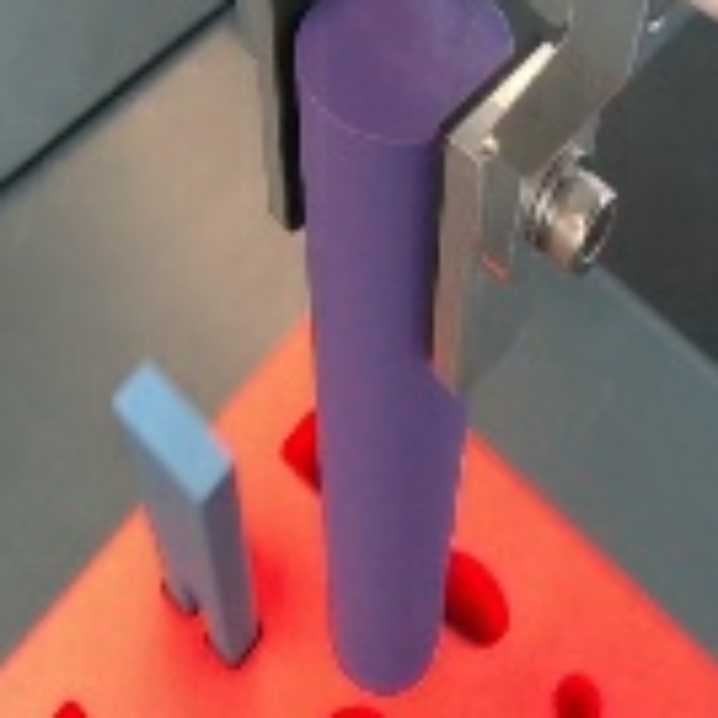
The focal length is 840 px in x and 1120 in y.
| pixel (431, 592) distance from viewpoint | 213 mm |
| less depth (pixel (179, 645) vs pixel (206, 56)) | Pixel (179, 645) |
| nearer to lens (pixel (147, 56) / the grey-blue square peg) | The grey-blue square peg |
